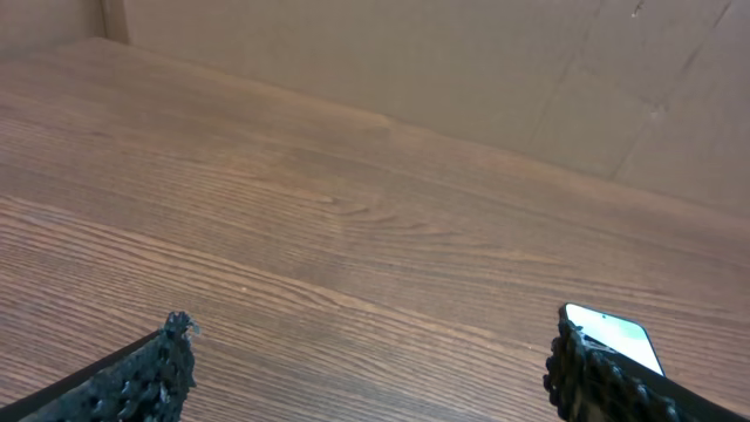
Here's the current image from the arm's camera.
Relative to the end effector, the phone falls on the right.
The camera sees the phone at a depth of 0.33 m.
